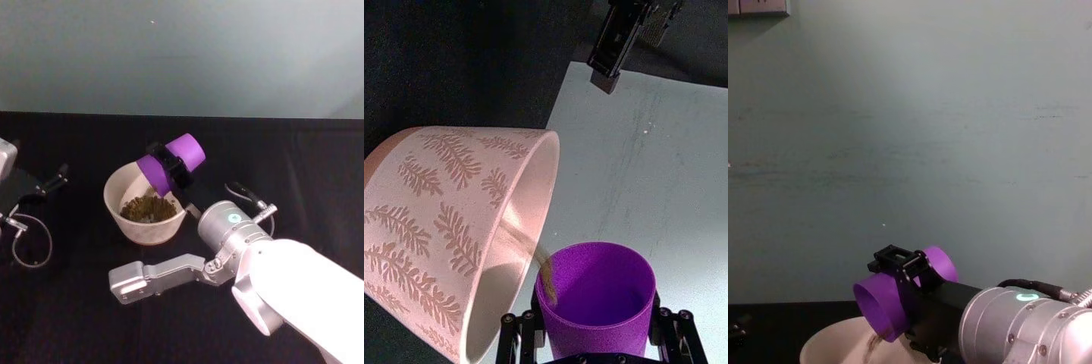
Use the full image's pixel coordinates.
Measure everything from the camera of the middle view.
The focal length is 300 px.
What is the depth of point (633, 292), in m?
0.156
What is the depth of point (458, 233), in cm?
11.6
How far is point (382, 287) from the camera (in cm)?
13.2
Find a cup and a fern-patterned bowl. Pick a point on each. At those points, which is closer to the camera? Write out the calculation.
Cup: pixel (596, 296), depth: about 16.4 cm
Fern-patterned bowl: pixel (430, 228), depth: about 12.0 cm
Compare the depths: 12.0 < 16.4
Answer: fern-patterned bowl
